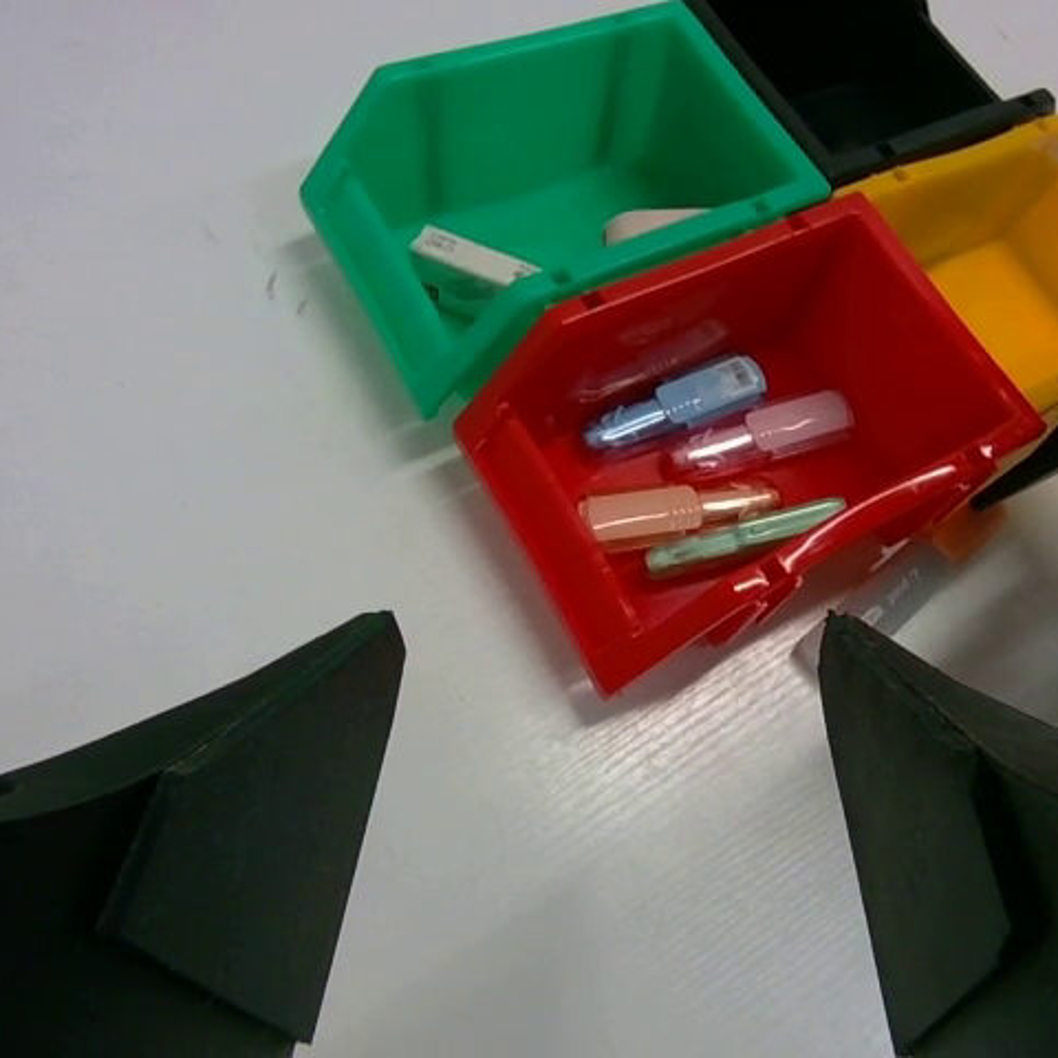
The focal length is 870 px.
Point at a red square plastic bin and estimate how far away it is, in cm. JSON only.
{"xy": [821, 296], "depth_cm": 36.7}
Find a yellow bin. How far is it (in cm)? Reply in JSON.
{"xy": [997, 221], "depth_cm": 44.2}
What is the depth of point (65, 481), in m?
0.32
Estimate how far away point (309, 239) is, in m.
0.38
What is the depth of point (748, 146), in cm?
36.2
